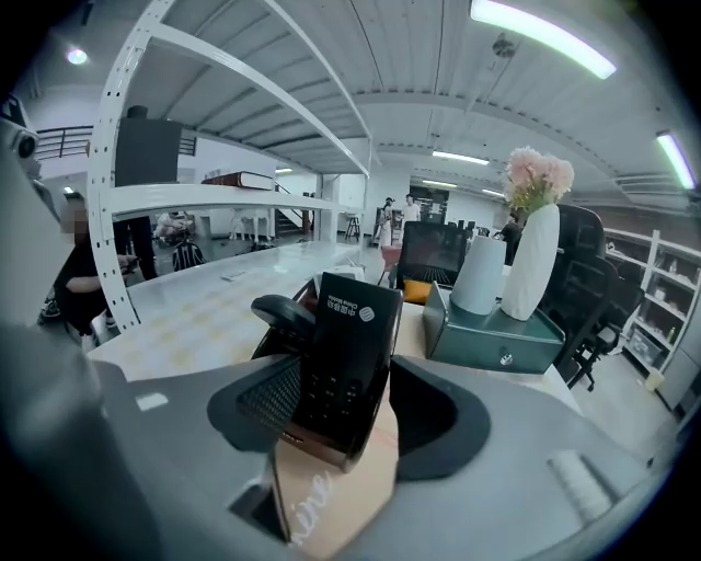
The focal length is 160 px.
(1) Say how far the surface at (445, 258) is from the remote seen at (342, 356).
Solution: Around 125.2 centimeters.
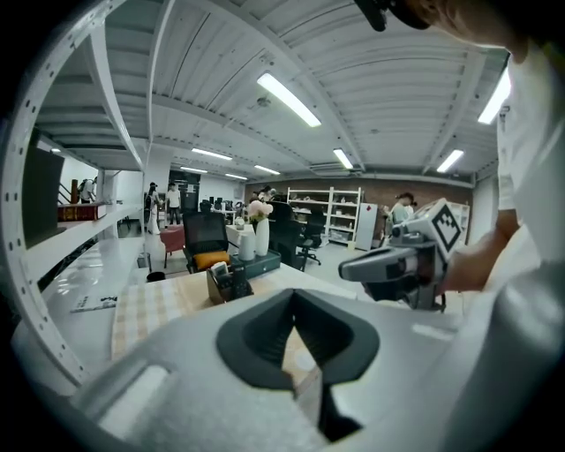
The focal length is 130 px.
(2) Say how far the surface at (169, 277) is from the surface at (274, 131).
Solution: Around 350.2 centimeters.
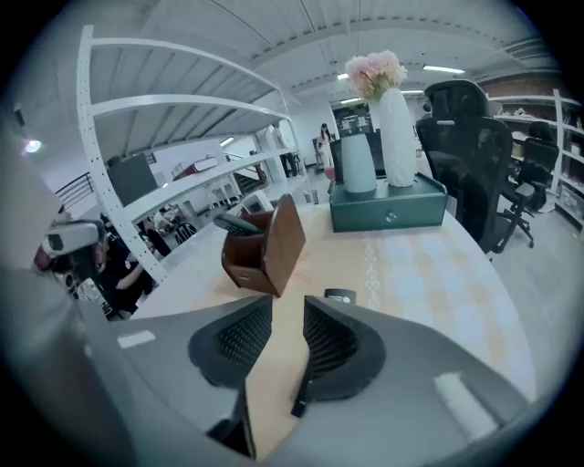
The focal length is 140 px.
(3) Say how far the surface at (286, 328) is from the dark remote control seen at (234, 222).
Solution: Around 17.7 centimeters.
